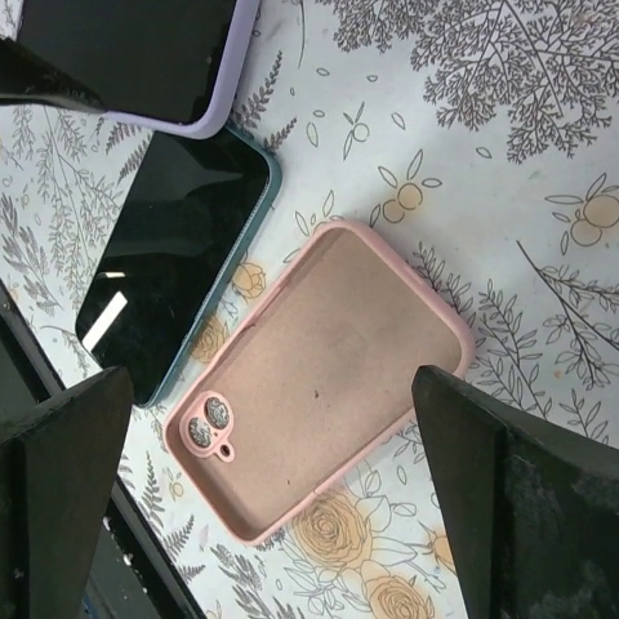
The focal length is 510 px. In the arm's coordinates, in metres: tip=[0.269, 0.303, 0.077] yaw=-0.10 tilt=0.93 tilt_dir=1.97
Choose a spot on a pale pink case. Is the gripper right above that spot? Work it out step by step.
Pale pink case: pixel (308, 383)
Where the gripper would land: (354, 351)
Offset right in the picture ≈ -0.021 m
Offset up in the picture ≈ -0.016 m
Picture right, in the arm's axes = (cos(yaw), sin(yaw)) = (cos(-0.10), sin(-0.10)) = (0.995, -0.100)
Picture up, in the arm's axes = (-sin(yaw), cos(yaw)) = (0.100, 0.995)
Move = offset right × picture right + offset up × picture up = -0.021 × (0.995, -0.100) + (-0.016) × (0.100, 0.995) = (-0.022, -0.014) m
Goal = tip + move = (0.269, 0.303) + (-0.022, -0.014) = (0.247, 0.289) m
Length of the move = √((-0.022)² + (-0.014)²) = 0.026 m
Lined up (within 0.02 m)? 0.026 ≥ 0.02, so no
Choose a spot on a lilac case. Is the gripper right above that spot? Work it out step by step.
Lilac case: pixel (216, 115)
Where the gripper would land: (354, 351)
Offset right in the picture ≈ -0.054 m
Offset up in the picture ≈ 0.096 m
Picture right, in the arm's axes = (cos(yaw), sin(yaw)) = (cos(-0.10), sin(-0.10)) = (0.995, -0.100)
Picture up, in the arm's axes = (-sin(yaw), cos(yaw)) = (0.100, 0.995)
Move = offset right × picture right + offset up × picture up = -0.054 × (0.995, -0.100) + 0.096 × (0.100, 0.995) = (-0.044, 0.101) m
Goal = tip + move = (0.269, 0.303) + (-0.044, 0.101) = (0.225, 0.404) m
Length of the move = √((-0.044)² + 0.101²) = 0.110 m
Lined up (within 0.02 m)? 0.110 ≥ 0.02, so no
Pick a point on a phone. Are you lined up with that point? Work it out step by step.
Phone: pixel (199, 199)
Where the gripper would land: (354, 351)
Offset right in the picture ≈ -0.073 m
Offset up in the picture ≈ 0.064 m
Picture right, in the arm's axes = (cos(yaw), sin(yaw)) = (cos(-0.10), sin(-0.10)) = (0.995, -0.100)
Picture up, in the arm's axes = (-sin(yaw), cos(yaw)) = (0.100, 0.995)
Move = offset right × picture right + offset up × picture up = -0.073 × (0.995, -0.100) + 0.064 × (0.100, 0.995) = (-0.066, 0.071) m
Goal = tip + move = (0.269, 0.303) + (-0.066, 0.071) = (0.203, 0.374) m
Length of the move = √((-0.066)² + 0.071²) = 0.097 m
Lined up (within 0.02 m)? 0.097 ≥ 0.02, so no
